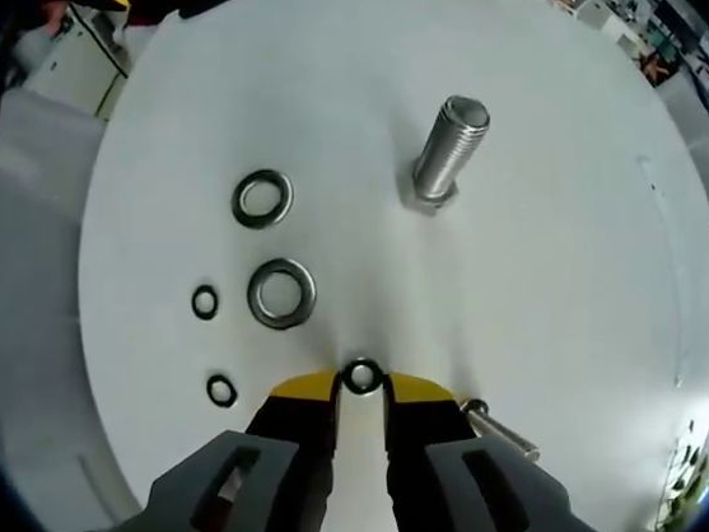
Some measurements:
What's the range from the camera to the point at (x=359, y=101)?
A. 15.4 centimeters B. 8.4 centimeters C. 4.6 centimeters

A

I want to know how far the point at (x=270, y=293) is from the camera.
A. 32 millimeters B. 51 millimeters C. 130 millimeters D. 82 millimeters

C

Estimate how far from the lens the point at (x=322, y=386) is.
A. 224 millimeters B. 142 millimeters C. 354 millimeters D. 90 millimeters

D

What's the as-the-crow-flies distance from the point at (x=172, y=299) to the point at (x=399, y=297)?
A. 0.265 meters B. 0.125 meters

B

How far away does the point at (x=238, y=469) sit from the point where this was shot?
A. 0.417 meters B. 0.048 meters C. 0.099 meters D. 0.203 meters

B

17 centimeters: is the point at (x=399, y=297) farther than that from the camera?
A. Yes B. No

B

